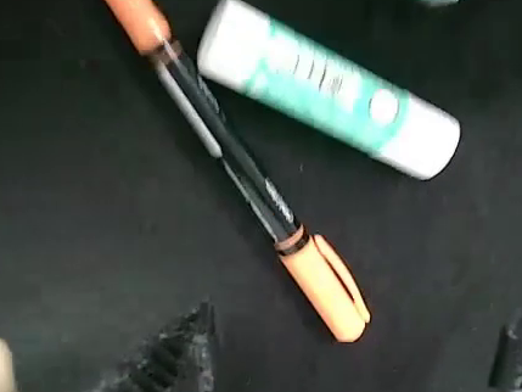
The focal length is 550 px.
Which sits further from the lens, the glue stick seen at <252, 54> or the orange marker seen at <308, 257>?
The orange marker, it's more distant.

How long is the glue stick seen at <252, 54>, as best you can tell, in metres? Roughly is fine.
Estimated 0.09 m.

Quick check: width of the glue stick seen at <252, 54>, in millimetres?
roughly 22 mm

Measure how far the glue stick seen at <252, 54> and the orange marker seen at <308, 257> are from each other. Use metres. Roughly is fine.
Roughly 0.07 m in a straight line.

